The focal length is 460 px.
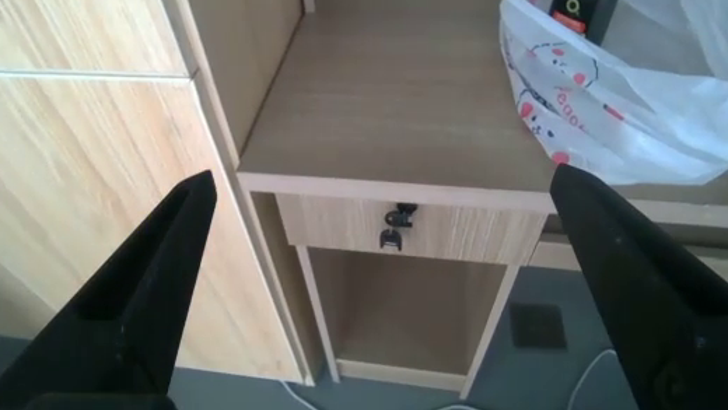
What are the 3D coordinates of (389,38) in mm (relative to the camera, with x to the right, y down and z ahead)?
(34, -220, 613)

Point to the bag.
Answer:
(648,69)

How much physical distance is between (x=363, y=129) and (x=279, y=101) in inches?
4.38

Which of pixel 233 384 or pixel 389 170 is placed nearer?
pixel 389 170

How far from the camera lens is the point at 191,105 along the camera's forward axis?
0.408 metres

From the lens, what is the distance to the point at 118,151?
0.467m

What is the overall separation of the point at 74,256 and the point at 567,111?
66.9 cm

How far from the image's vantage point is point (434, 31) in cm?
62.1

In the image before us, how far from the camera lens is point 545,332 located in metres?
1.072

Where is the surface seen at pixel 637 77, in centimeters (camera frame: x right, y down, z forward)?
(21.8, -10.2, 37.8)

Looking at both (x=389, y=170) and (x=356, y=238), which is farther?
(x=356, y=238)

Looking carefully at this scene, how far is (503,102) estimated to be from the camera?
524mm

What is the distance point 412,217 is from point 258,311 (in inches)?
13.21

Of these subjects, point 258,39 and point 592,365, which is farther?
point 592,365

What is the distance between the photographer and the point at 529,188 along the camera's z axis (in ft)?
1.462

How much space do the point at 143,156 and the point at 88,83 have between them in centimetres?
9.0

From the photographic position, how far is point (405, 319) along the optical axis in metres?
0.981

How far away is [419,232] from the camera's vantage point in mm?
528
